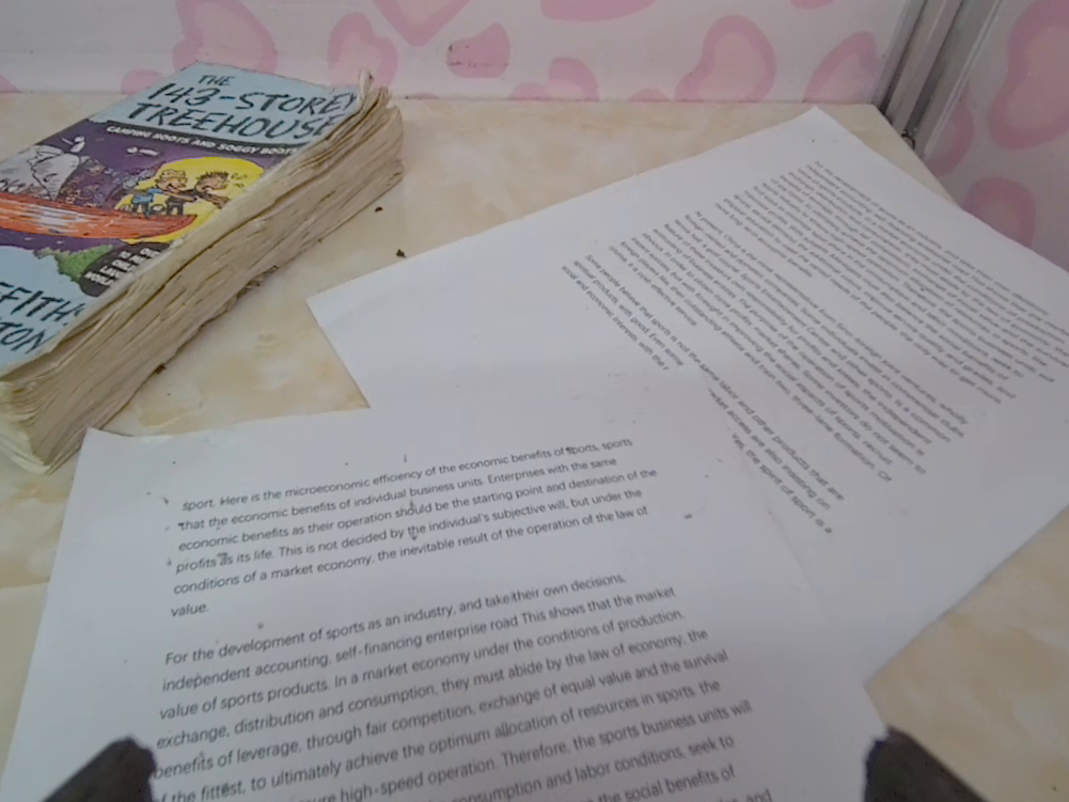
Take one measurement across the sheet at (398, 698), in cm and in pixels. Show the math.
Real size ≈ 21.3 cm
Edge pixels: (22, 705), (862, 691)
Apparent size = √((862 − 22)² + (705 − 691)²) = 840 px
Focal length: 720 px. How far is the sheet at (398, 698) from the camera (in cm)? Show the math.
Distance from the camera = focal length × real size / apparent size = 720 × 21.3 / 840 = 18.3 cm
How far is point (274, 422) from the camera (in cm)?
23.9
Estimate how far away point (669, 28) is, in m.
0.423
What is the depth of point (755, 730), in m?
0.182
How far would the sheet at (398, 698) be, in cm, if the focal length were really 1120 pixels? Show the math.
Distance from the camera = focal length × real size / apparent size = 1120 × 21.3 / 840 = 28.4 cm
